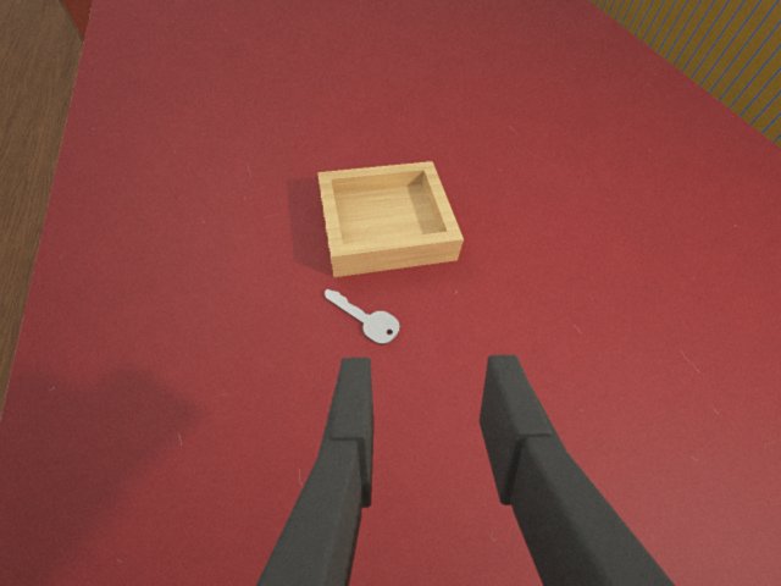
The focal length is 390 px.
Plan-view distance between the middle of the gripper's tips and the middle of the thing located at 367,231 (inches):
6.1 inches
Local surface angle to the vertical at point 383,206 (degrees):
90°
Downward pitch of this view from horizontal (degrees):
57°
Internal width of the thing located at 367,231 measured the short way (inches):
2.3 inches
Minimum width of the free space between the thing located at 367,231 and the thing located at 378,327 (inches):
0.4 inches
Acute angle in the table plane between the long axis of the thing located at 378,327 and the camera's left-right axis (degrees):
36°
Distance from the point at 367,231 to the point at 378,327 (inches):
2.8 inches
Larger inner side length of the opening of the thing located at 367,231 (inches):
2.6 inches
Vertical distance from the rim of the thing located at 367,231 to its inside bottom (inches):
0.5 inches
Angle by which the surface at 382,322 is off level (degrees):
1°
